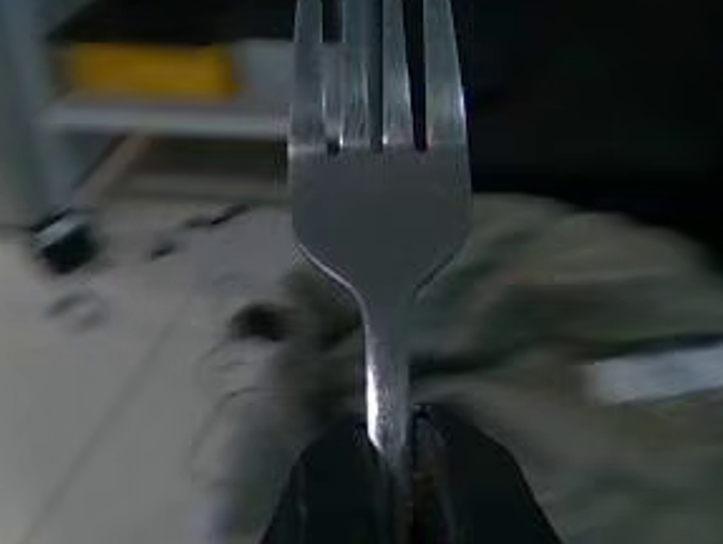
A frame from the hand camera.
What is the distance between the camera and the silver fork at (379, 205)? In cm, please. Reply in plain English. Seen from the camera, the silver fork at (379, 205) lies at a depth of 12.5 cm.
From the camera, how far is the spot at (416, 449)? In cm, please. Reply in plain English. The camera sees the spot at (416, 449) at a depth of 9.8 cm.
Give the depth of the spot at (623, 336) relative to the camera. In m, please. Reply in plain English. The spot at (623, 336) sits 0.585 m from the camera.
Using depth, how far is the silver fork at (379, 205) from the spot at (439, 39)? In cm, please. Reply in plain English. The Euclidean distance from the silver fork at (379, 205) to the spot at (439, 39) measures 2.8 cm.
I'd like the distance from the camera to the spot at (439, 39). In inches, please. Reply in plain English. The spot at (439, 39) sits 5.5 in from the camera.
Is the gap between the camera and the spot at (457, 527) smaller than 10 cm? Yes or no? Yes
